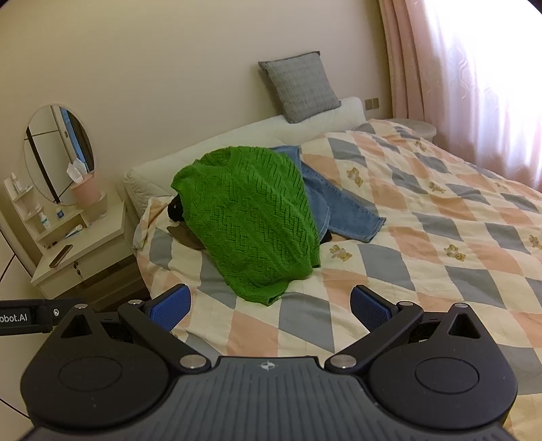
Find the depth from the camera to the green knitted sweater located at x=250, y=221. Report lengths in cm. 66.5 centimeters
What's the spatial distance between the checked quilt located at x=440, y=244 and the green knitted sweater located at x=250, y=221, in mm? 584 millimeters
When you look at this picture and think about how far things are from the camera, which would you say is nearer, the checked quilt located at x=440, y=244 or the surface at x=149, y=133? the checked quilt located at x=440, y=244
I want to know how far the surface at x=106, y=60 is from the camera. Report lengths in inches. 33.9 inches
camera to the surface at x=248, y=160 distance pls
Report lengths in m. 0.724 meters
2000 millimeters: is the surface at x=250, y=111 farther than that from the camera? no
